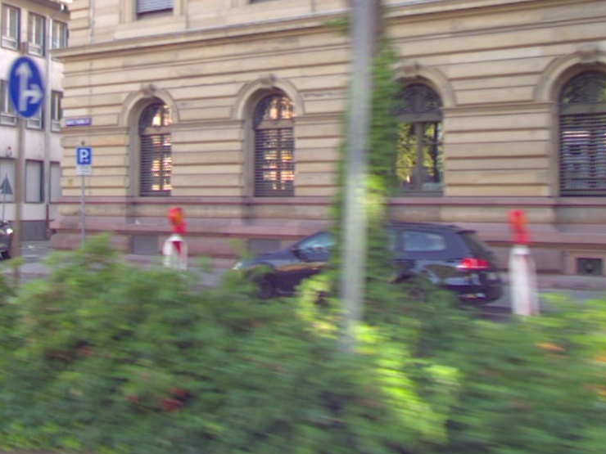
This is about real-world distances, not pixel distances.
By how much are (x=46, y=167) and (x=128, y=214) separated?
19.3 m

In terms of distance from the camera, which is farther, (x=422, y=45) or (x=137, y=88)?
(x=137, y=88)

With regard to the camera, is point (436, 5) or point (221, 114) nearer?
point (436, 5)

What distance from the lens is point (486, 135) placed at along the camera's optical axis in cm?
1710

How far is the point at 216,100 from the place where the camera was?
19.7 metres

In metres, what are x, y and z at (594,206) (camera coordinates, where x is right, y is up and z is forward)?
(5.48, 0.41, 16.57)

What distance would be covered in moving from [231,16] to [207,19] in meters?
0.76

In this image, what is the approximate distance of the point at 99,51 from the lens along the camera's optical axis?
20881 mm

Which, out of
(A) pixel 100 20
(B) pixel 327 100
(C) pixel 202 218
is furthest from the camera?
(A) pixel 100 20

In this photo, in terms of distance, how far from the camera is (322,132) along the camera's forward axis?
1848 centimetres

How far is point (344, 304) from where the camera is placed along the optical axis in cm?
1367

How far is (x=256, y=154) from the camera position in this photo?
65.1 feet

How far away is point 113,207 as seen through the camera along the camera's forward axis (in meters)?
21.0

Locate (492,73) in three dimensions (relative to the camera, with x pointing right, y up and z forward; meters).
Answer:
(3.75, 3.03, 16.96)

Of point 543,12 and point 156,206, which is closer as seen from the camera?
point 543,12

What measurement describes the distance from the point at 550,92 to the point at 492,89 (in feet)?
3.59

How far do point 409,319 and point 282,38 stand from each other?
27.3ft

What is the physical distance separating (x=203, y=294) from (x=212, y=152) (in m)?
4.20

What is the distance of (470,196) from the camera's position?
1726cm

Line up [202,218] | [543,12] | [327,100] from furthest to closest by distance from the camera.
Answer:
[202,218], [327,100], [543,12]

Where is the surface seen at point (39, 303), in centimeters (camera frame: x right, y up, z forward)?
(-466, -133, 1404)

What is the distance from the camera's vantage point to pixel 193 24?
20.0 meters

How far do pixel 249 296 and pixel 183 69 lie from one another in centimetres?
800
